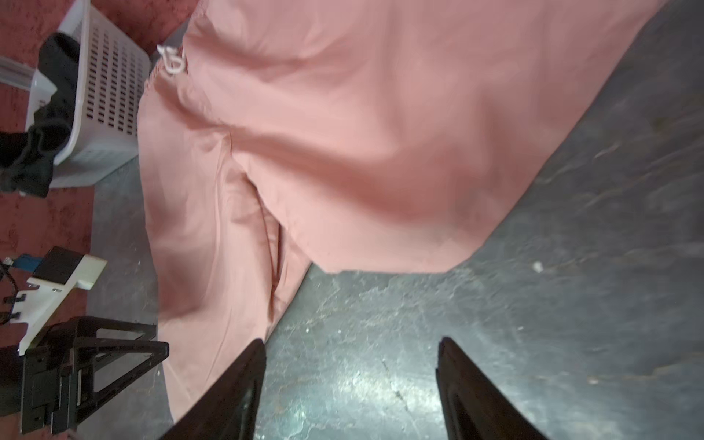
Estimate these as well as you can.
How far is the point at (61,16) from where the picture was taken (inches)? 17.8
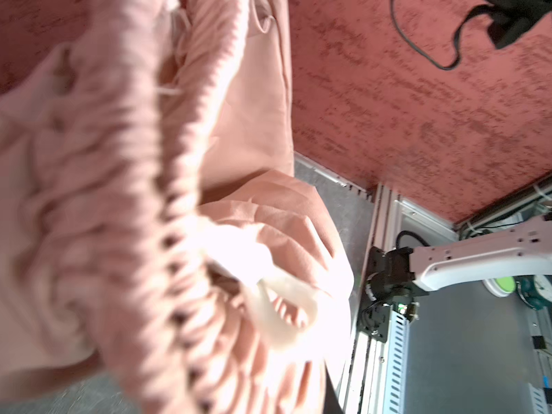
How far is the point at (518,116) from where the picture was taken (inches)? 17.5
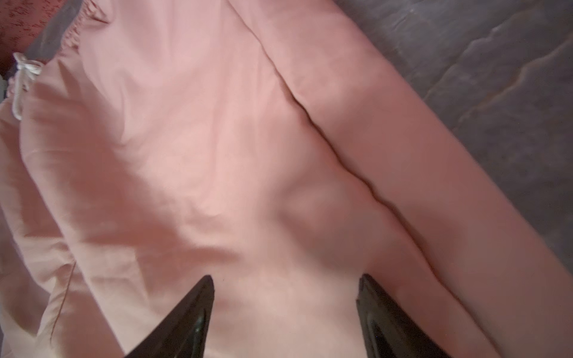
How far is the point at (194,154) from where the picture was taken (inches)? 5.6
